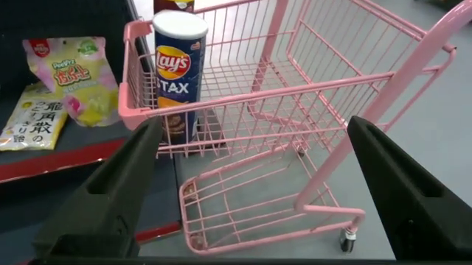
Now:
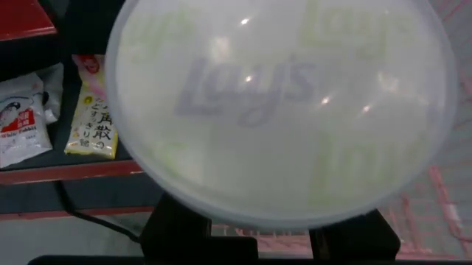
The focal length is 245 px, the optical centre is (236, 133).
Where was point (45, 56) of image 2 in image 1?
out of view
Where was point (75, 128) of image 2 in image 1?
[9, 127]
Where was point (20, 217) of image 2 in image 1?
out of view
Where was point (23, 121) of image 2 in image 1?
out of view
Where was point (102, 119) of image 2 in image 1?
[43, 117]
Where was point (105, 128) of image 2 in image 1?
[45, 124]
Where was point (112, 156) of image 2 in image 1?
[52, 146]
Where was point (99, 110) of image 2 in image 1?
[40, 111]
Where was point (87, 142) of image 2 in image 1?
[22, 137]
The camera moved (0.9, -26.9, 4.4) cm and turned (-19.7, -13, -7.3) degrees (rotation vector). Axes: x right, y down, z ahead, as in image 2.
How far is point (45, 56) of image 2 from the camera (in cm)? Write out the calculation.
In image 1: out of view, so can't triangulate
Depth: about 64.1 cm
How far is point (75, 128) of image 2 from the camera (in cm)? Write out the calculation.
In image 1: (9, 127)
Lens distortion: small
Corrected for the turn = (9, 127) rotated by (19.7, 13, 7.3) degrees = (90, 23)
Shift in y = 23 - 128 = -105 px
Pixels from centre = 23 - 133 = -110 px
Depth = (focal length * move down - pixels from centre * move ahead) / shift = (245 * (-26.9) - (-110) * 4.4) / (-105) = (-6590.5 - (-484)) / (-105) = -6106.5 / (-105) = 58.2 cm
